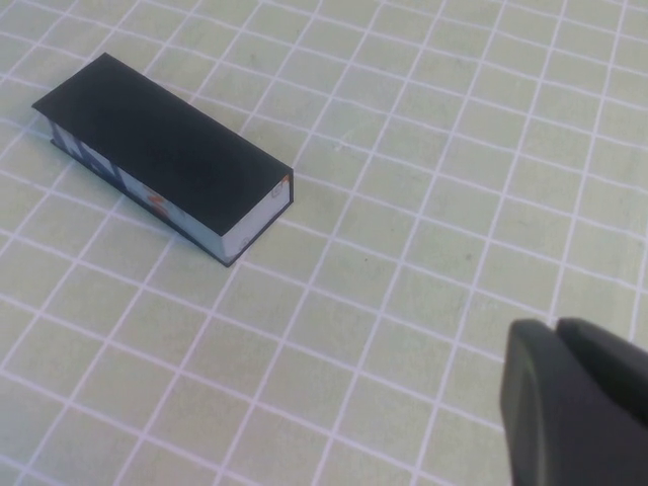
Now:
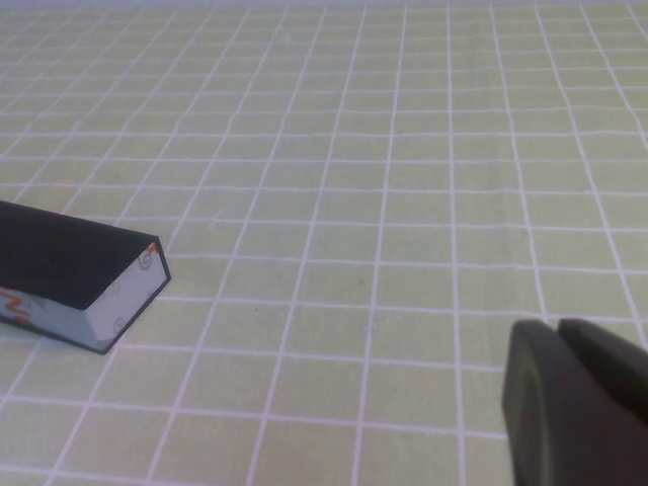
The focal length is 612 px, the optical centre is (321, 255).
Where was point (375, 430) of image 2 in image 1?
[448, 413]
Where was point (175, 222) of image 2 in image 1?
[304, 134]
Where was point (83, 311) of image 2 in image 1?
[220, 236]
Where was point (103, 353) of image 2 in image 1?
[227, 266]
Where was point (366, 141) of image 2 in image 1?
[512, 80]
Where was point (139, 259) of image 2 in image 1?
[272, 190]
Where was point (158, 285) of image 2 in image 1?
[281, 207]
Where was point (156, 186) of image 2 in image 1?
[291, 83]
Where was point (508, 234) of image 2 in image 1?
[625, 242]
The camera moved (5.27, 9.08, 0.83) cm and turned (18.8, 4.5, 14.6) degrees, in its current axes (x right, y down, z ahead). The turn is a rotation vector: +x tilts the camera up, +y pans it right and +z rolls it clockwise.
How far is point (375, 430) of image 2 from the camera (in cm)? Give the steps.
Match in image 1: (448, 413)
Lens distortion: small
With the camera's turn undone = (448, 413) rotated by (-18.8, -4.5, -14.6) degrees = (481, 610)
Disparity in y = 610 - 430 = 180 px
Pixels from centre = 610 - 255 = 355 px
Depth = (focal length × move down - pixels from centre × move ahead) / disparity = (612 × 9.08 - 355 × 0.83) / 180 = (5556.96 - 294.65) / 180 = 5262.31 / 180 = 29.2 cm
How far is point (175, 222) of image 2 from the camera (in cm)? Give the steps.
Match in image 1: (304, 134)
Lens distortion: small
With the camera's turn undone = (304, 134) rotated by (-18.8, -4.5, -14.6) degrees = (252, 349)
Disparity in y = 349 - 222 = 127 px
Pixels from centre = 349 - 255 = 94 px
Depth = (focal length × move down - pixels from centre × move ahead) / disparity = (612 × 9.08 - 94 × 0.83) / 127 = (5556.96 - 78.02) / 127 = 5478.94 / 127 = 43.1 cm
